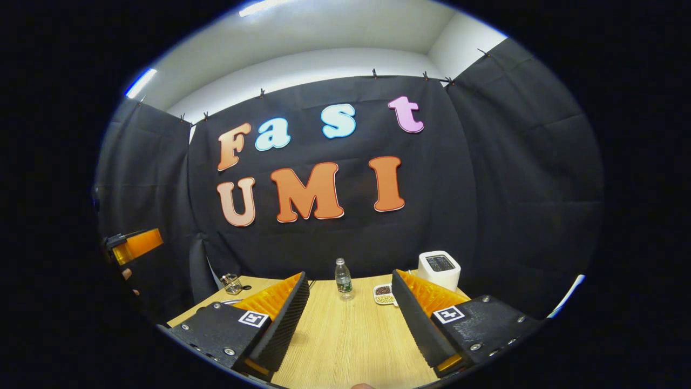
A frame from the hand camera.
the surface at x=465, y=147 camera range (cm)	83.2
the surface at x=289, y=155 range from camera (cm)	86.2
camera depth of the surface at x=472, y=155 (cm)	82.3
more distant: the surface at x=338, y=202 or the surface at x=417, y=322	surface at x=338, y=202
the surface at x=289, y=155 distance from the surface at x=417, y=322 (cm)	93.2
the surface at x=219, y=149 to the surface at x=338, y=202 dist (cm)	84.3
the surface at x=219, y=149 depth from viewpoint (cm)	82.7
